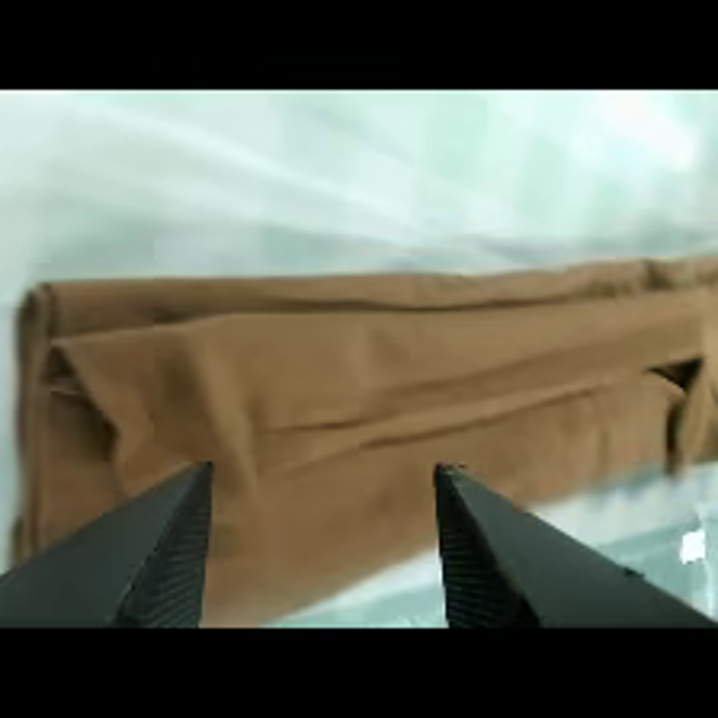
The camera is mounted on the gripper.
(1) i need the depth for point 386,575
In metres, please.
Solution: 0.359 m
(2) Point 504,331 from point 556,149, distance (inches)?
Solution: 3.9 in
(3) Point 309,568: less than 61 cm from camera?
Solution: yes
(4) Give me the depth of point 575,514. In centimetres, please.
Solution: 49.0 cm
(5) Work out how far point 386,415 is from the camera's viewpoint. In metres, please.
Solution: 0.331 m
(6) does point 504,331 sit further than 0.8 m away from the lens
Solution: no
